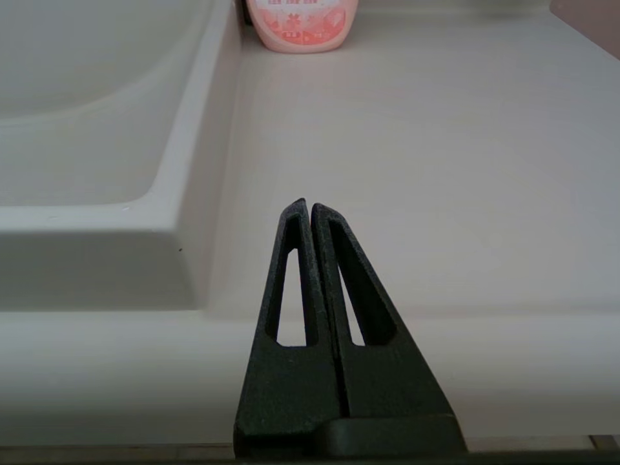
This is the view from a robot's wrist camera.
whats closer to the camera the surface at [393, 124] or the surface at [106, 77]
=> the surface at [393, 124]
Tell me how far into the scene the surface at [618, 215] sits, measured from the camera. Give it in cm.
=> 25.0 centimeters
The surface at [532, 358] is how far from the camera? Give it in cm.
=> 18.1 centimeters
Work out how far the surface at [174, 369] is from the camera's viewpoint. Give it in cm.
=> 17.1 centimeters
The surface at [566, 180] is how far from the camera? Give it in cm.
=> 27.0 centimeters
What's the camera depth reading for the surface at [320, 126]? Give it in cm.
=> 30.6 centimeters
